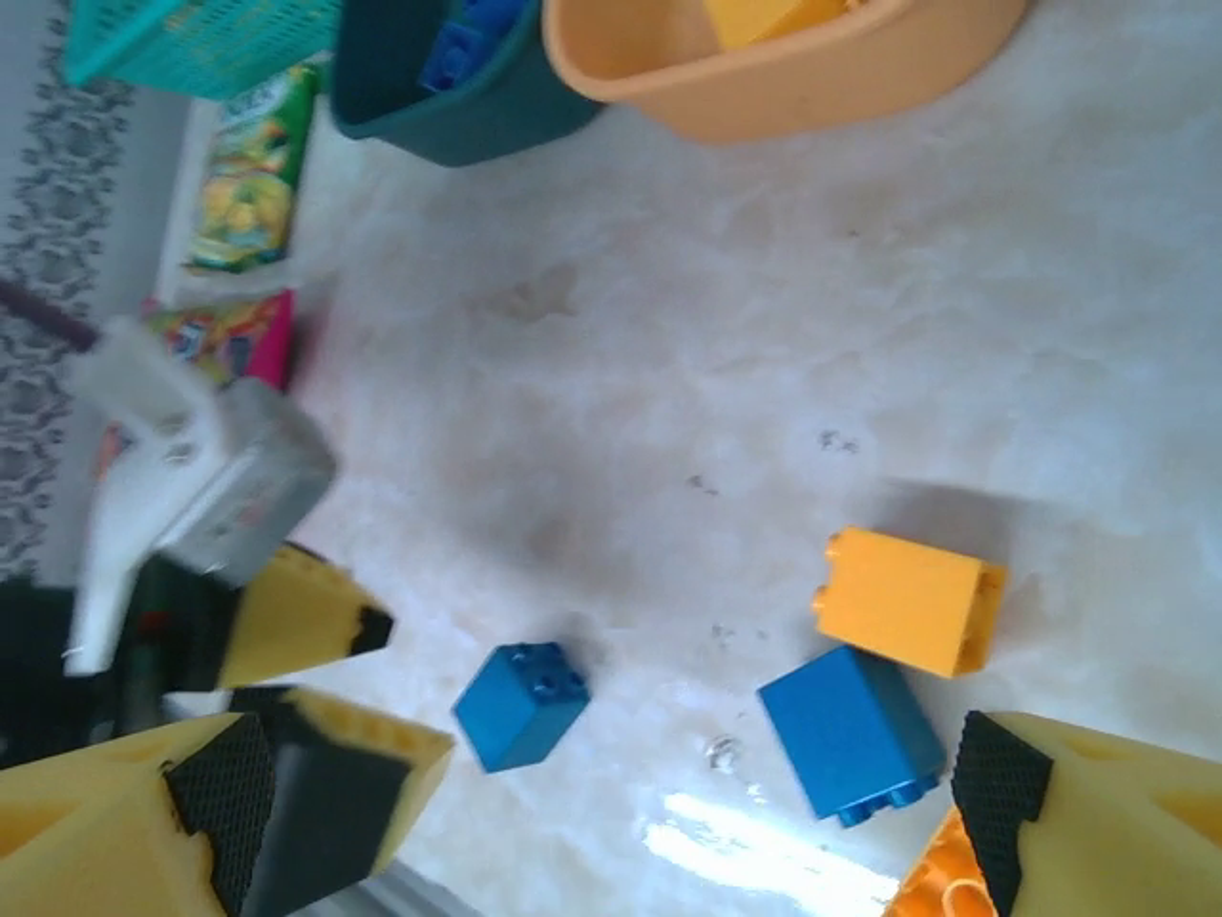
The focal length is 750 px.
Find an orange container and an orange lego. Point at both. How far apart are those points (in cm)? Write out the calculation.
Orange container: pixel (884, 58), depth ≈ 21.1 cm
Orange lego: pixel (944, 887), depth ≈ 19.1 cm
Gap across the image ≈ 22.4 cm
Depth gap = 21.1 − 19.1 = 2.0 cm
Total distance = √(gap across the image² + depth gap²) = √(22.4² + 2.0²) = 22.5 cm
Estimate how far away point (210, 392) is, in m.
0.19
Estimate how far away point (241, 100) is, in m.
0.56
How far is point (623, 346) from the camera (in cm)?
31.6
